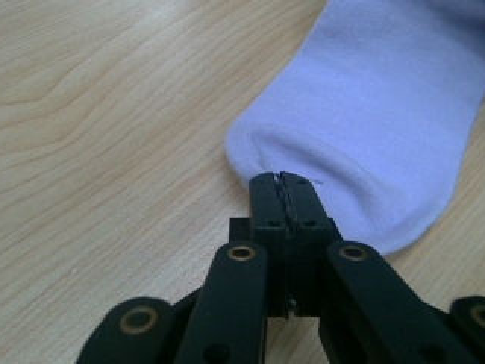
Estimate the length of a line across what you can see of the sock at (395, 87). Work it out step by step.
True size ~ 7.7 cm
Endpoints: (312, 31), (467, 135)
Size in pixels = sqrt((467 - 312)**2 + (135 - 31)**2) = 187 px
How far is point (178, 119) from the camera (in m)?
0.13
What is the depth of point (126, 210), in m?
0.11
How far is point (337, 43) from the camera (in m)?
0.14
